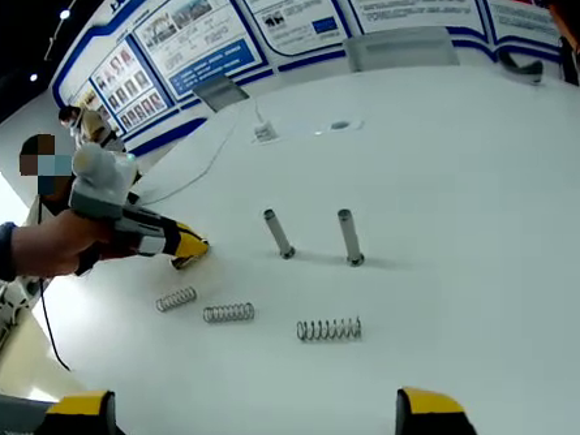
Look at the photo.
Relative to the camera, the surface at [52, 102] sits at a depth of 304cm.
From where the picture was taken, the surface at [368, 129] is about 48cm away.
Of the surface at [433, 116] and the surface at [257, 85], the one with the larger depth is the surface at [257, 85].
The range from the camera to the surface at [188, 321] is 26cm.
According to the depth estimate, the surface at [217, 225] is 39cm from the camera.
